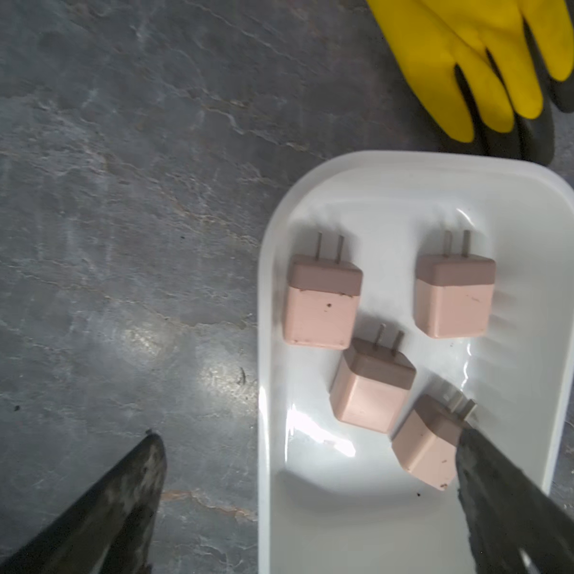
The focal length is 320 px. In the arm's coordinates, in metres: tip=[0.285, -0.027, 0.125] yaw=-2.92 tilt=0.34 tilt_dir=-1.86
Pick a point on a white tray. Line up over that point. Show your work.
White tray: pixel (348, 515)
Going straight down, the gripper lands at: (275, 335)
Gap right in the picture: about 0.051 m
Gap up in the picture: about -0.132 m
Picture right, in the arm's axes = (cos(yaw), sin(yaw)) = (cos(-2.92), sin(-2.92)) = (-0.976, -0.220)
Picture up, in the arm's axes = (-sin(yaw), cos(yaw)) = (0.220, -0.976)
Move = gap right * picture right + gap up * picture up = 0.051 * (-0.976, -0.220) + (-0.132) * (0.220, -0.976) = (-0.079, 0.118) m
Goal = tip + move = (0.285, -0.027) + (-0.079, 0.118) = (0.206, 0.091) m
Distance to move = sqrt((-0.079)^2 + 0.118^2) = 0.142 m
Lined up already (within 0.02 m)? 0.142 >= 0.02, so no
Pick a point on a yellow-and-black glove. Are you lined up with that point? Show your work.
Yellow-and-black glove: pixel (482, 54)
Going straight down, the gripper lands at: (275, 335)
Gap right in the picture: about 0.115 m
Gap up in the picture: about 0.150 m
Picture right, in the arm's axes = (cos(yaw), sin(yaw)) = (cos(-2.92), sin(-2.92)) = (-0.976, -0.220)
Picture up, in the arm's axes = (-sin(yaw), cos(yaw)) = (0.220, -0.976)
Move = gap right * picture right + gap up * picture up = 0.115 * (-0.976, -0.220) + 0.150 * (0.220, -0.976) = (-0.079, -0.172) m
Goal = tip + move = (0.285, -0.027) + (-0.079, -0.172) = (0.206, -0.199) m
Distance to move = sqrt((-0.079)^2 + (-0.172)^2) = 0.189 m
Lined up (within 0.02 m)? 0.189 >= 0.02, so no
